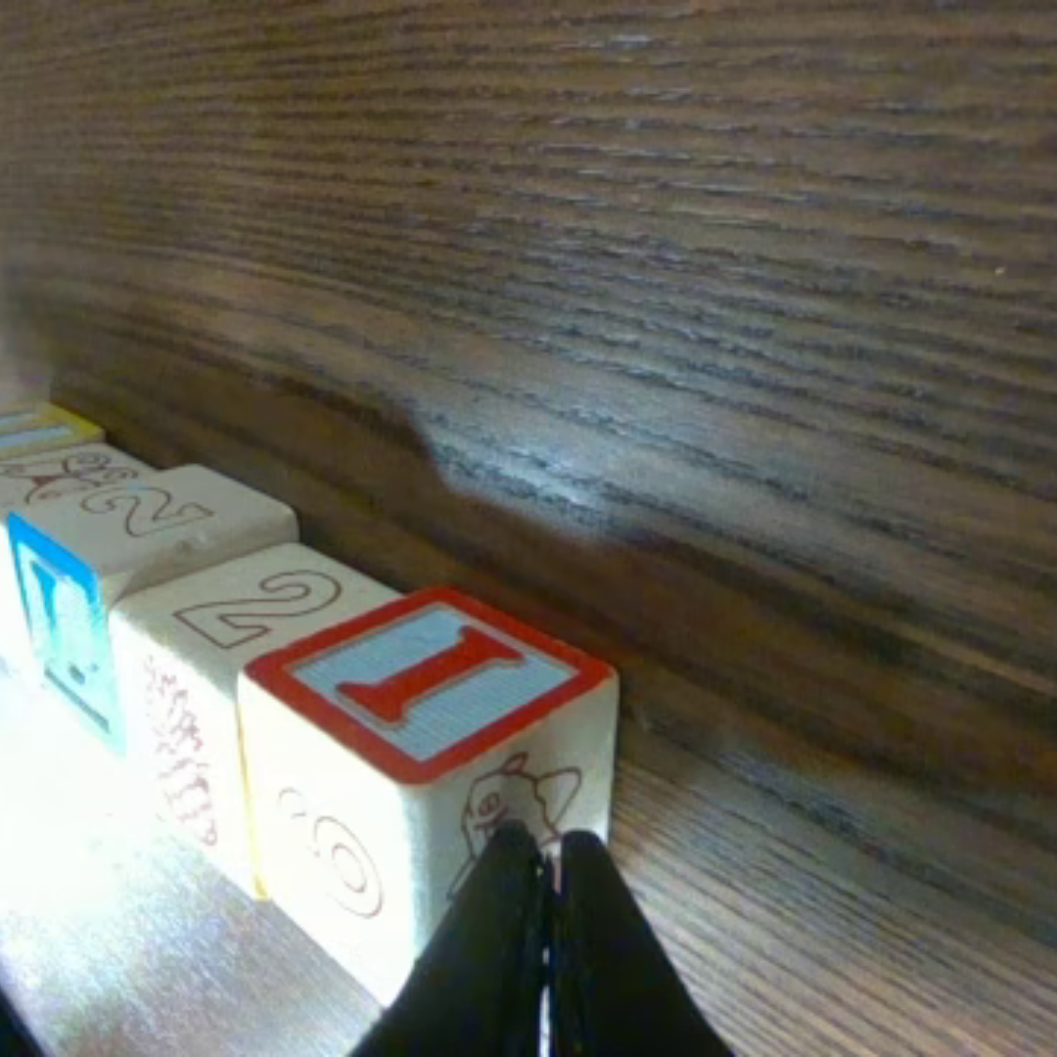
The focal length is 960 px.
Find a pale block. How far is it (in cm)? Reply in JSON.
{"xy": [427, 717], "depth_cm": 9.6}
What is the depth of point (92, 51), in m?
0.15
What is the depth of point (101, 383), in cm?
18.0
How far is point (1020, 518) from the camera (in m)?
0.07
